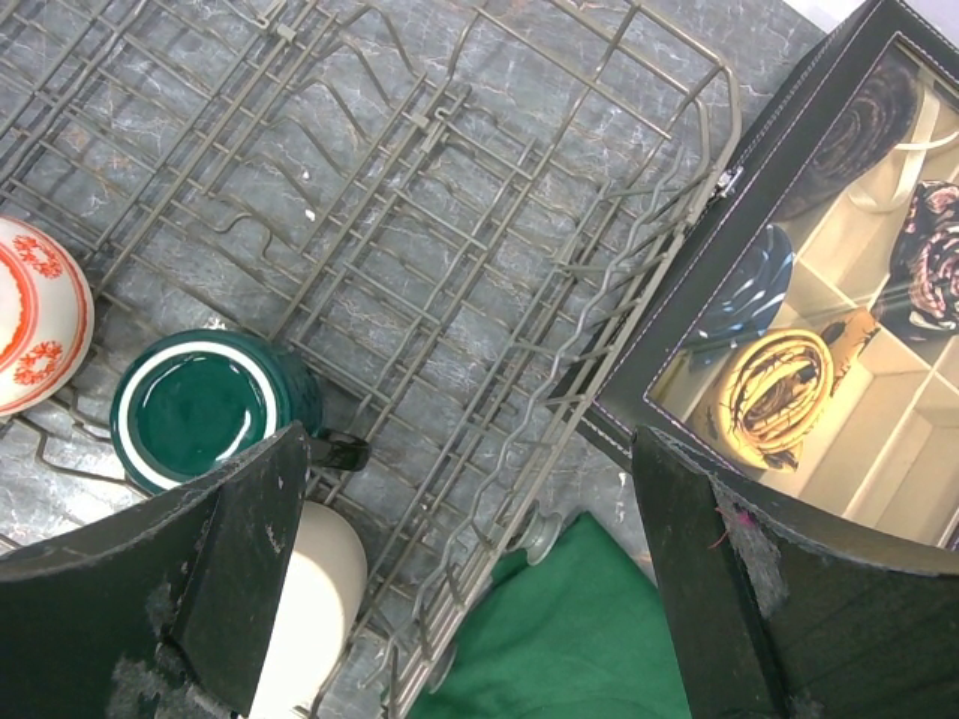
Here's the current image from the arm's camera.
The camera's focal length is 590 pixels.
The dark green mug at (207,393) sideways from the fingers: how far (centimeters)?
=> 12.1cm to the left
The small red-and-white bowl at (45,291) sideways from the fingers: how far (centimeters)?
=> 22.1cm to the left
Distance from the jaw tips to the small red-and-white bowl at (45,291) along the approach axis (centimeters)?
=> Roughly 14.4cm
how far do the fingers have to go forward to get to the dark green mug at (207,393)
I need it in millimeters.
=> Roughly 82mm
